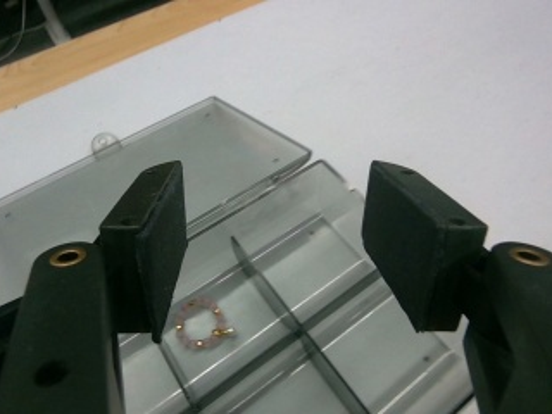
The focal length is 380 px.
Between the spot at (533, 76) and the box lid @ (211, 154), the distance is 27.1 centimeters.
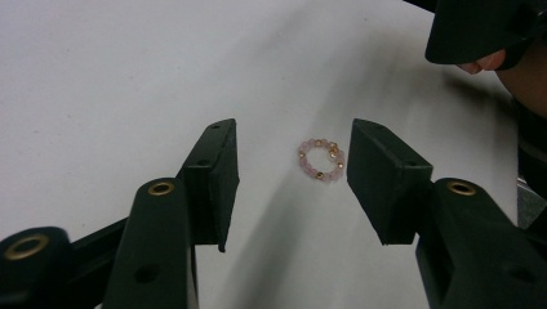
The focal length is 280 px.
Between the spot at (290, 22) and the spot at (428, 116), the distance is 13.4 centimeters.
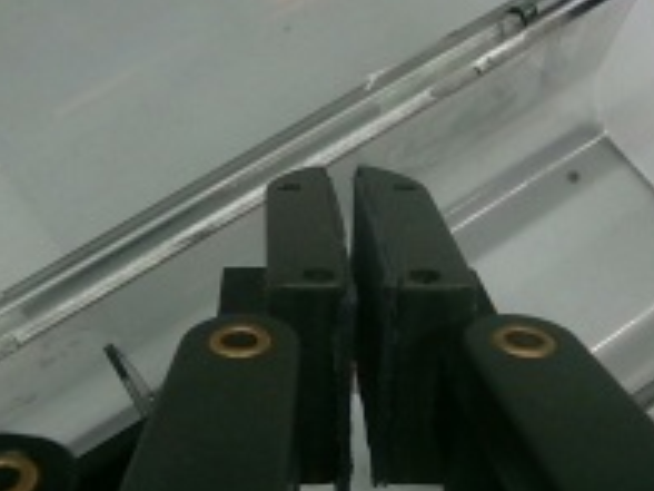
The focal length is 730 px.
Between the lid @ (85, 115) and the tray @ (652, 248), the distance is 13.6 centimeters.
